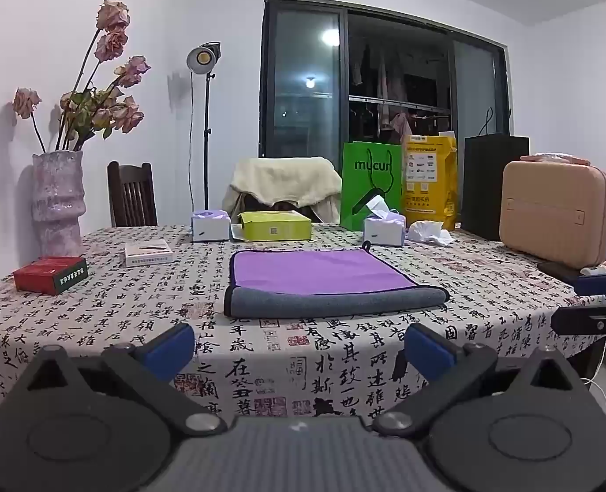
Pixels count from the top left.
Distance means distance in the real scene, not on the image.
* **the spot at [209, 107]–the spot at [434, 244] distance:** 1.94 m
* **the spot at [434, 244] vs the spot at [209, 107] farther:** the spot at [209, 107]
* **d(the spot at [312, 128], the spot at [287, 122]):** 0.21 m
